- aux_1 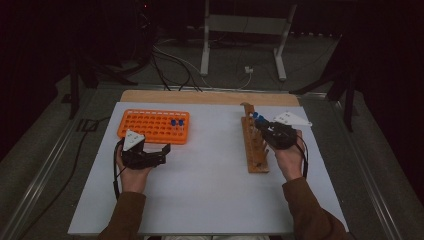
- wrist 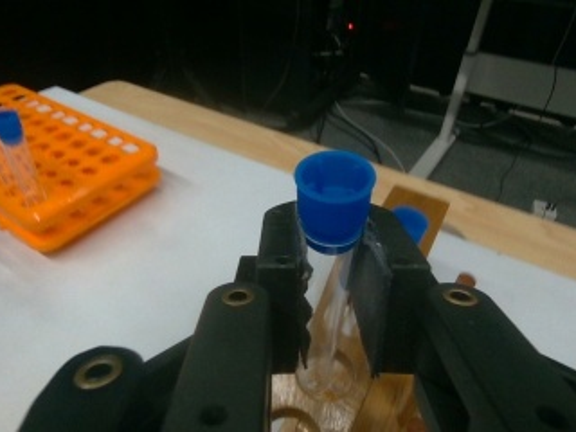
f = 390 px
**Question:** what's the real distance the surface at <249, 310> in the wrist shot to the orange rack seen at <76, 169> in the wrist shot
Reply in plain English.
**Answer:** roughly 0.308 m

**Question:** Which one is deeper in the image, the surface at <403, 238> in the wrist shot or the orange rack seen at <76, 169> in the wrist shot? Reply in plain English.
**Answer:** Probably the orange rack seen at <76, 169> in the wrist shot.

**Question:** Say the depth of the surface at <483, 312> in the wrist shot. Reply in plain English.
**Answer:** Around 0.065 m.

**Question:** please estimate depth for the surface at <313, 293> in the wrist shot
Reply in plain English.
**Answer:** 0.089 m or so.

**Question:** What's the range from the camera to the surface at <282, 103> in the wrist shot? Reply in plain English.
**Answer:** The camera is 1.595 m from the surface at <282, 103> in the wrist shot.

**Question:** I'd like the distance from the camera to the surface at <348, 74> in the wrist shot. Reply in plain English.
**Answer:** It's about 1.958 m away.

